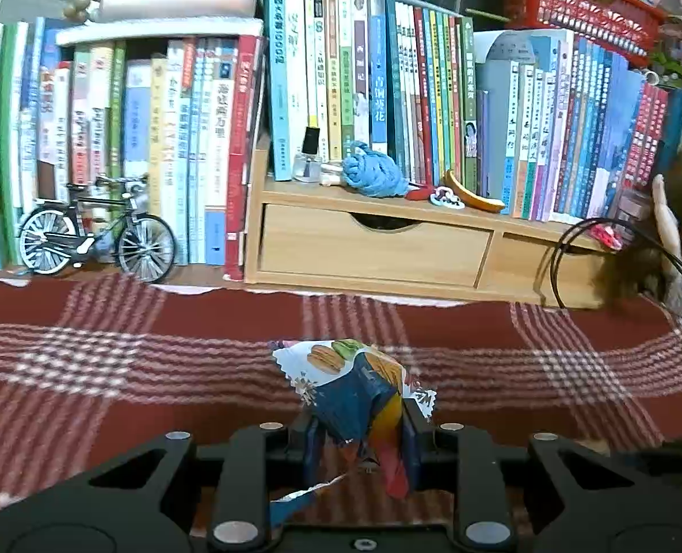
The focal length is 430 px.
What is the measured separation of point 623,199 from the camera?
1.529 feet

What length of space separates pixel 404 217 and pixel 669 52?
0.494 meters

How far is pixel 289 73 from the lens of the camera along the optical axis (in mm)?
386

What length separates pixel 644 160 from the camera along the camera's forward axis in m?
0.446

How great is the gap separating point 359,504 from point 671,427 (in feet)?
0.916

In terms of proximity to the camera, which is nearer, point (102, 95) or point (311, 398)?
point (311, 398)

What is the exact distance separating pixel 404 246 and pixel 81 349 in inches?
12.13

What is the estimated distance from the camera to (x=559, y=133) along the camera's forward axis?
41.3cm

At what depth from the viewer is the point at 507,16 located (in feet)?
1.483

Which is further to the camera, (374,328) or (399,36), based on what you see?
(399,36)

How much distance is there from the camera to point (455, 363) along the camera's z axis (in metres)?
0.321

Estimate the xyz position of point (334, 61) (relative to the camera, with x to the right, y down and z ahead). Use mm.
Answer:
(-9, -217, 395)

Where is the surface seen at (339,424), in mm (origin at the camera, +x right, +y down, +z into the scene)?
(-1, 44, 123)

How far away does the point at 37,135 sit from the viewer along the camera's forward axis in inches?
13.13

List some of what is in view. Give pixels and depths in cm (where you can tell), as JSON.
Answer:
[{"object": "red plaid cloth", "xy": [80, 356], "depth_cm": 25.7}, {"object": "looped black cable", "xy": [568, 252]}, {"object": "crumpled colourful snack wrapper", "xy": [353, 392], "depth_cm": 12.9}, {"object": "model bicycle", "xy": [96, 233], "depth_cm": 38.0}]

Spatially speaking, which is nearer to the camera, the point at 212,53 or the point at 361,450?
the point at 361,450

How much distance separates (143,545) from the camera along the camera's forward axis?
50mm

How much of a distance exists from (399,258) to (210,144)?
0.708ft
